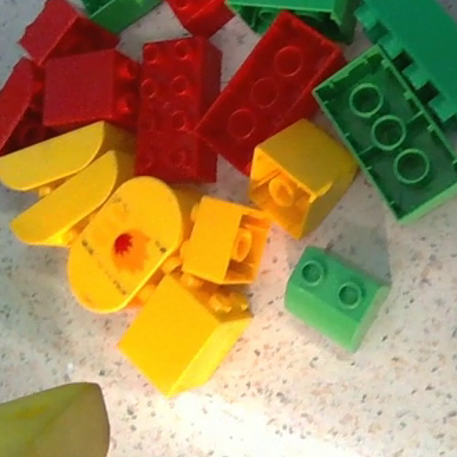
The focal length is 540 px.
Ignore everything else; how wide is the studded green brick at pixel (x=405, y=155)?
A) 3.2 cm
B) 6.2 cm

A

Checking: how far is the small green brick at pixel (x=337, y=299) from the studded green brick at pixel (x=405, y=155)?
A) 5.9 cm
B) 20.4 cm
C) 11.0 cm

A

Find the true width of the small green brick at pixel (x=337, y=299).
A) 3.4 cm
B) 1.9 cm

A

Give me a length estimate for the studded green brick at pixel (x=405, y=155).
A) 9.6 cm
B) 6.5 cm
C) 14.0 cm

B

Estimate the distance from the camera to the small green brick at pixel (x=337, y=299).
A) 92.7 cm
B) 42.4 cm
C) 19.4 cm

C

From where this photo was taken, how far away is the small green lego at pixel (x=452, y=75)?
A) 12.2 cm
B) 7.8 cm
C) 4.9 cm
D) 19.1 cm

D

